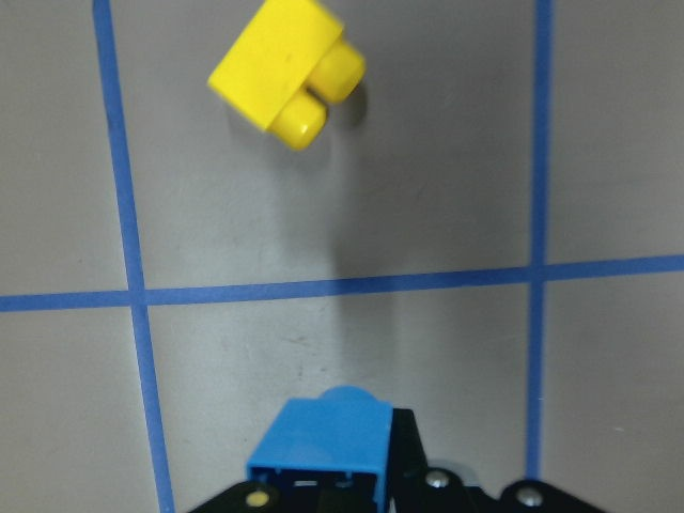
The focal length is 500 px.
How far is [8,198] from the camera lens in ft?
0.965

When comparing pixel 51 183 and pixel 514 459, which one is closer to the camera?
pixel 51 183

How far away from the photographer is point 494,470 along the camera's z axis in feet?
1.092

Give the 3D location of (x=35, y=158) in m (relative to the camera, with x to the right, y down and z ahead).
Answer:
(-0.177, -0.057, 0.283)

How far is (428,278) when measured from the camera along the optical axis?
0.301 meters

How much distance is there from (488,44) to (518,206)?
0.308 feet

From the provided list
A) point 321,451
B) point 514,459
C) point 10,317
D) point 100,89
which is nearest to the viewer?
point 321,451

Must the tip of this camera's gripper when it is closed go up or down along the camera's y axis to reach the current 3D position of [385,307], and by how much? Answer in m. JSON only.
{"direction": "up", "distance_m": 0.028}

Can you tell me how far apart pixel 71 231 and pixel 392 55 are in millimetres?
212

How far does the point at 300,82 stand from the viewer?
0.755ft

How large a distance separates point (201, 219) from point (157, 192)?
2.9 cm

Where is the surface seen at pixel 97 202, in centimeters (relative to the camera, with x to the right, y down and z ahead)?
(-14.6, -3.3, 29.2)

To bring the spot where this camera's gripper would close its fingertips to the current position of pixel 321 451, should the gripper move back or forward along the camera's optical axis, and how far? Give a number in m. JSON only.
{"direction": "back", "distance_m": 0.034}

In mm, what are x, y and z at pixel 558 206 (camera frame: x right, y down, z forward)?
(127, -31, 295)

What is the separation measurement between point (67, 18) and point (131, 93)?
0.054m

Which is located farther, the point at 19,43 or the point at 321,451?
the point at 19,43

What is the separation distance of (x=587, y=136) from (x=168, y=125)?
0.241 m

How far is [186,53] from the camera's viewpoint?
0.275 m

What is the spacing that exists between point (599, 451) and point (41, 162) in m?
0.394

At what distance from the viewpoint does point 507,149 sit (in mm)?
289

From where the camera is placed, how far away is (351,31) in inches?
10.89

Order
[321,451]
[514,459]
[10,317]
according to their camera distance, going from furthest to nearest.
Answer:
[514,459], [10,317], [321,451]

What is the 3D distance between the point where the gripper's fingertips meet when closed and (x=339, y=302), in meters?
0.146

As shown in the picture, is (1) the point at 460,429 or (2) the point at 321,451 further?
(1) the point at 460,429

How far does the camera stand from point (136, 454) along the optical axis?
31.9 centimetres

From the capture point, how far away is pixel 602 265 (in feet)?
0.991

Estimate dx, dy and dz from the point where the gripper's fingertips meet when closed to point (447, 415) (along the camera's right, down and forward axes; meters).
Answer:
(0.053, 0.043, 0.158)
